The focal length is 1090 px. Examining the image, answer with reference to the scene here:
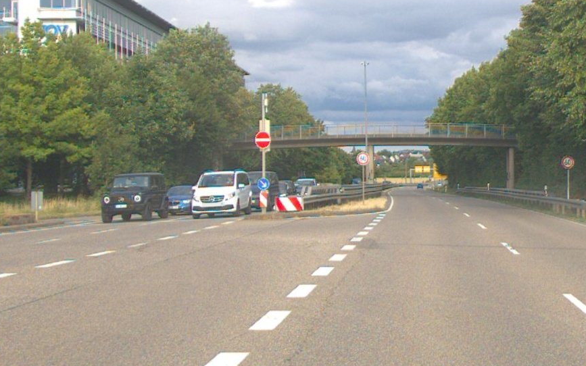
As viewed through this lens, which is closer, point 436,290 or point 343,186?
point 436,290

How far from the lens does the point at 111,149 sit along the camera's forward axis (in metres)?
75.7

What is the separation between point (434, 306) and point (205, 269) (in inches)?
257

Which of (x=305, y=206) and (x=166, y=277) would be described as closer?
(x=166, y=277)

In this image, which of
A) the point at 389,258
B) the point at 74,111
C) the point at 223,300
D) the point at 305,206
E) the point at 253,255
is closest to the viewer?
the point at 223,300

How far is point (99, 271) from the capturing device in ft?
63.3

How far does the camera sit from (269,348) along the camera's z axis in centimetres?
1018

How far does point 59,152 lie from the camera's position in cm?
8043

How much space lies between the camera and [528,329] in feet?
35.9

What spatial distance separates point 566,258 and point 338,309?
30.1ft

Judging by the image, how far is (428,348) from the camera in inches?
389

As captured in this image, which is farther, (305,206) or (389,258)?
(305,206)

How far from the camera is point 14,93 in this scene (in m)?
79.2

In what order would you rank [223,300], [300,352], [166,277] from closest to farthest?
[300,352] → [223,300] → [166,277]

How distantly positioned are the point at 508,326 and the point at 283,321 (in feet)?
8.03

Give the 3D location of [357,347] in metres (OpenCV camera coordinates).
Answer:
(0.60, 1.44, 10.05)

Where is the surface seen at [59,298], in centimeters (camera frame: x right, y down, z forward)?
(-299, 141, 1475)

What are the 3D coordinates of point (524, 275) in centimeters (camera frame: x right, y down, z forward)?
(369, 142, 1722)

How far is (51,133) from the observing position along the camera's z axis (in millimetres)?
76617

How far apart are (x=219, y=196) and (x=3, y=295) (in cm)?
3086

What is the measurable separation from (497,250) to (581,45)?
936 inches

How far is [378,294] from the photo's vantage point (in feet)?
47.6

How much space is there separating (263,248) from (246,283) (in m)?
7.87
